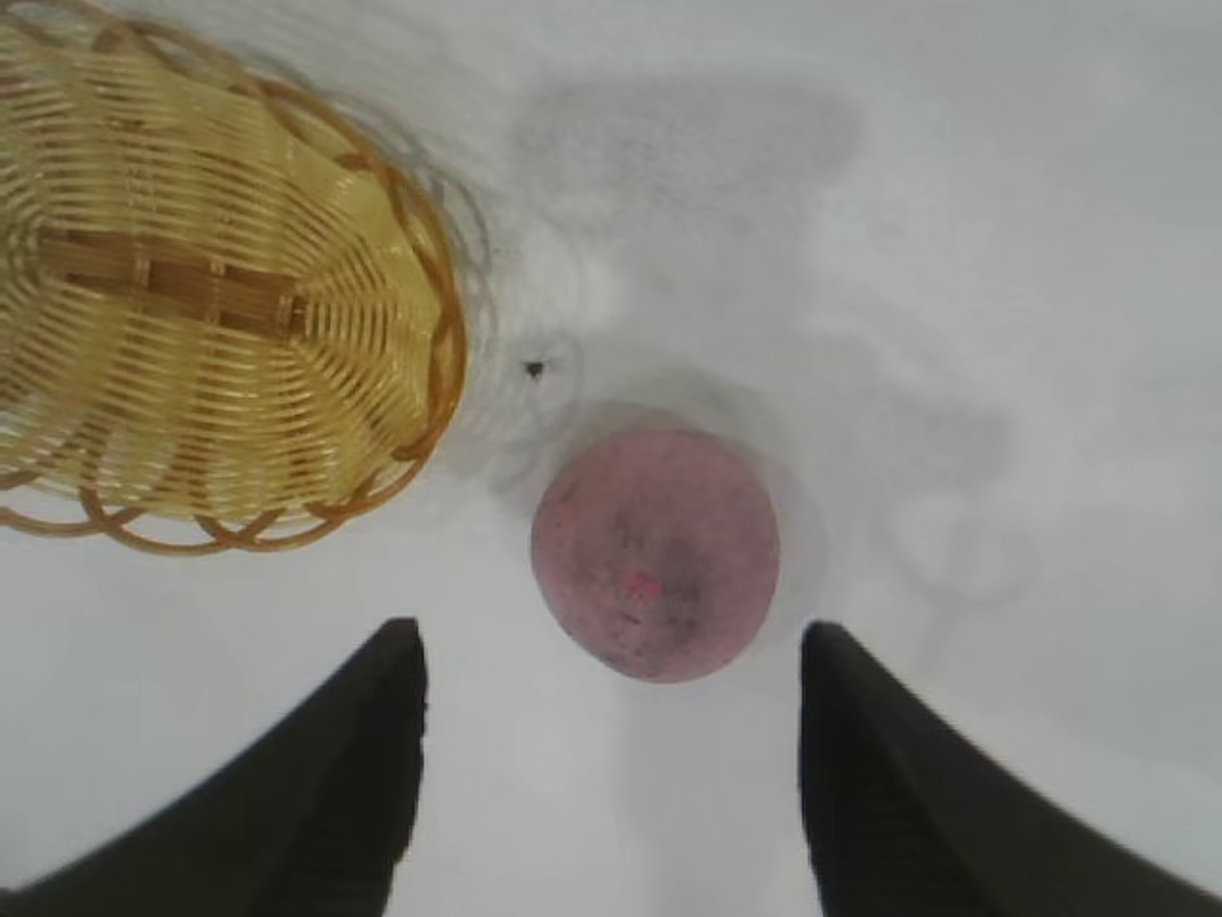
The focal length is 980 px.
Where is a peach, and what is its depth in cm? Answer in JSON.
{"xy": [655, 553], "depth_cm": 22.6}
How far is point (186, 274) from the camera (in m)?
0.26
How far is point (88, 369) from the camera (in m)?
0.26
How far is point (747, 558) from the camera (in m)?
0.23
